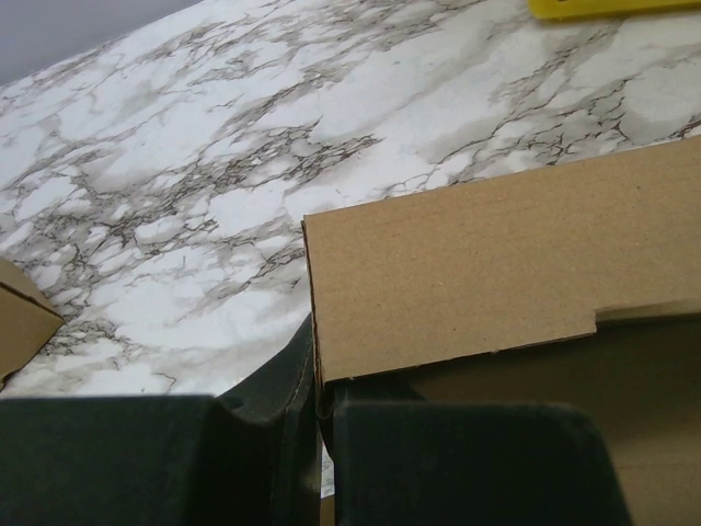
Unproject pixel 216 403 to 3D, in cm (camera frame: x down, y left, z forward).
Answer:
(1.1, 1.1, 3.5)

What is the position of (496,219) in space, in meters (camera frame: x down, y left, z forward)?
(-0.011, -0.032, 0.096)

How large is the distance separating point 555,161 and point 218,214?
21.2cm

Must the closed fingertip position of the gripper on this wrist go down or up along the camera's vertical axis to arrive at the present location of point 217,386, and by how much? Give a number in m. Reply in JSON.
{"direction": "down", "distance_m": 0.042}

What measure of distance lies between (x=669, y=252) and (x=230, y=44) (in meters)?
0.431

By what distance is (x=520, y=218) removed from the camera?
0.095 m

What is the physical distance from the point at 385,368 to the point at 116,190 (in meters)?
0.332

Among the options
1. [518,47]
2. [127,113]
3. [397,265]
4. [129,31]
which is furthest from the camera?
[129,31]

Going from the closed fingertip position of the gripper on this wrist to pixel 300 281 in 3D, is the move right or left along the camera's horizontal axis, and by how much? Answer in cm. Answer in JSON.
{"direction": "left", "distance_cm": 2.3}

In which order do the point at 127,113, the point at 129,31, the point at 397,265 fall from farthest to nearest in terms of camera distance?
the point at 129,31 → the point at 127,113 → the point at 397,265

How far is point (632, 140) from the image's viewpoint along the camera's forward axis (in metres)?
0.229

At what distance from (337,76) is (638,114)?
8.18 inches

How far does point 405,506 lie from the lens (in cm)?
2.9

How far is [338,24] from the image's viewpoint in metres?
0.375

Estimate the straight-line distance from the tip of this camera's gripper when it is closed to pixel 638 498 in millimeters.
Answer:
124

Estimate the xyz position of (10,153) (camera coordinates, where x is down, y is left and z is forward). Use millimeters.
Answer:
(-114, 341, 422)

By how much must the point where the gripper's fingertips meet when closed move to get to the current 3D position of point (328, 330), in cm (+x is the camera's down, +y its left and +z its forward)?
(-0.6, -0.1, -6.0)

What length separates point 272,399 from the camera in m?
0.077

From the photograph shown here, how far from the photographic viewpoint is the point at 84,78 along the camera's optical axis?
46.6cm

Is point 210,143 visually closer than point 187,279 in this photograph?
No

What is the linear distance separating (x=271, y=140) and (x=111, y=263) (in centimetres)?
14.2

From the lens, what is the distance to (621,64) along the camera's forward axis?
259 millimetres

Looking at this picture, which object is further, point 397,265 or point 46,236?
point 46,236

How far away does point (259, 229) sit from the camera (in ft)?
0.892

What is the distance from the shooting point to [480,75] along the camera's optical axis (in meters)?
0.290

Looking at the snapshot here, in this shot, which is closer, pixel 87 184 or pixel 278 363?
pixel 278 363

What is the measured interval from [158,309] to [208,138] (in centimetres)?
15.1
